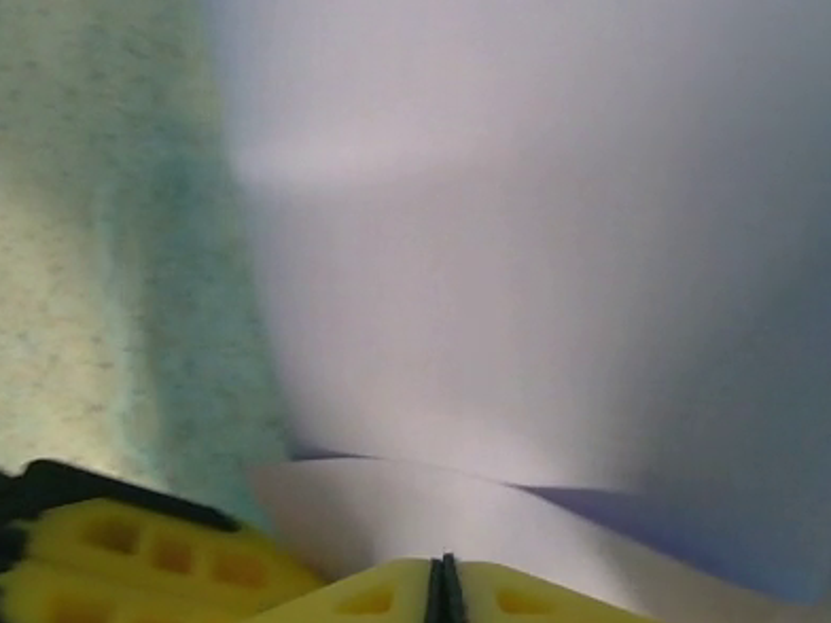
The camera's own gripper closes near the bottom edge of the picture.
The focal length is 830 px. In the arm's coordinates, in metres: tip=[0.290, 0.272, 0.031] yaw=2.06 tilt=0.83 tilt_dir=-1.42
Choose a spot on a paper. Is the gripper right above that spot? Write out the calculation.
Paper: pixel (558, 39)
Going straight down, the gripper lands at: (576, 525)
Offset right in the picture ~ -0.002 m
Offset up in the picture ~ 0.061 m
Picture right, in the arm's axes = (cos(yaw), sin(yaw)) = (cos(2.06), sin(2.06)) = (-0.470, 0.883)
Picture up, in the arm's axes = (-sin(yaw), cos(yaw)) = (-0.883, -0.470)
Move = offset right * picture right + offset up * picture up = -0.002 * (-0.470, 0.883) + 0.061 * (-0.883, -0.470) = (-0.053, -0.030) m
Target = tip + move = (0.290, 0.272) + (-0.053, -0.030) = (0.237, 0.242) m
Length of the move = sqrt((-0.053)**2 + (-0.030)**2) = 0.061 m
Lined up (within 0.02 m)? 0.061 >= 0.02, so no
